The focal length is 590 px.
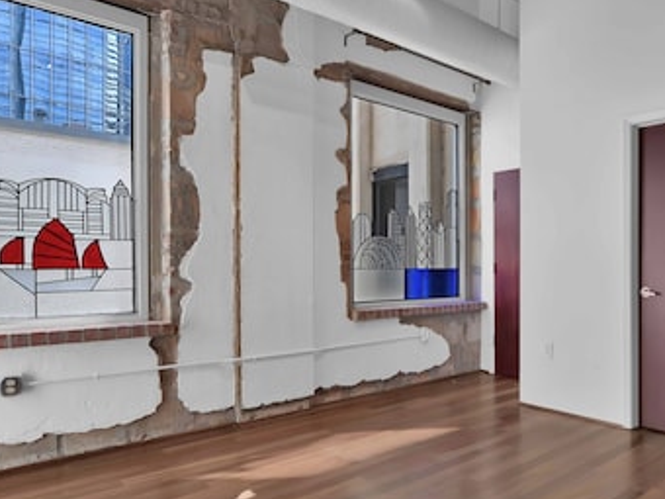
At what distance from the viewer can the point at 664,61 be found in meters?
3.59

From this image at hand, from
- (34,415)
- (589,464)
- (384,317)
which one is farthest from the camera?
(384,317)

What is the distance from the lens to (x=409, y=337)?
5307mm

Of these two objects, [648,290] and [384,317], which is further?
[384,317]

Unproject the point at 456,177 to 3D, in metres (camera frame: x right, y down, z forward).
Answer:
(1.30, -0.74, 5.99)

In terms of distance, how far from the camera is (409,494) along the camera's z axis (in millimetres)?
2795

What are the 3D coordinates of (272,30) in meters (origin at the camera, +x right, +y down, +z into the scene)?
(-0.39, -1.58, 4.53)

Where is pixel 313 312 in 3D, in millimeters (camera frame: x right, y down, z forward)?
(-120, 502, 4707)

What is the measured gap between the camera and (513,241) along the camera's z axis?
5575 millimetres

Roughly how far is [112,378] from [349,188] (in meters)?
2.26

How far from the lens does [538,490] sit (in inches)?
107

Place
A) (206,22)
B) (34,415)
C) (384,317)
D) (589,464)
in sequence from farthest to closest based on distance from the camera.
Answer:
(384,317) → (206,22) → (34,415) → (589,464)

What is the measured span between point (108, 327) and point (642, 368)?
344 centimetres

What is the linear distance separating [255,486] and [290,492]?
215 mm

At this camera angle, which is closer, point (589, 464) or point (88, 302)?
point (589, 464)

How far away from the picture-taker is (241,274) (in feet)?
14.3

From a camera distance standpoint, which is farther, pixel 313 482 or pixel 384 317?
pixel 384 317

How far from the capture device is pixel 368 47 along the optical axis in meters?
5.13

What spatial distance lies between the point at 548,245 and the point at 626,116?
1061mm

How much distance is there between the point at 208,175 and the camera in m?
4.23

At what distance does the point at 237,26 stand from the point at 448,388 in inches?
132

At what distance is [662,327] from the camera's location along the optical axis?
358 cm

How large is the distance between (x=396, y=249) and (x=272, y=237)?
1.39 m
